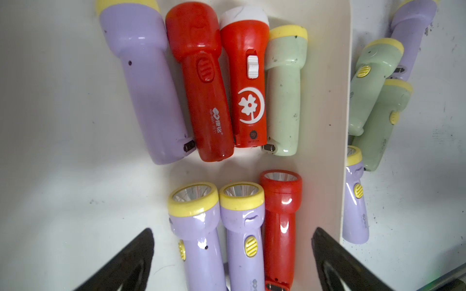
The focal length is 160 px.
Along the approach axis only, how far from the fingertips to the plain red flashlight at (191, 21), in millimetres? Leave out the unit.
90
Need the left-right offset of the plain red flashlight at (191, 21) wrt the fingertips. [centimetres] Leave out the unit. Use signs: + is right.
-3.1
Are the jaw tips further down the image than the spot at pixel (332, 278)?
no
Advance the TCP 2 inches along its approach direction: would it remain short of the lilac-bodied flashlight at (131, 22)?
yes
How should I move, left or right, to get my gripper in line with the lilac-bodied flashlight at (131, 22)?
left
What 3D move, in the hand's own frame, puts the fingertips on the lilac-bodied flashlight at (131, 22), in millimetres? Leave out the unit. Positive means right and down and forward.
[-70, -106, 75]
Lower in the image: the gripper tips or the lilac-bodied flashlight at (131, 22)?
the gripper tips
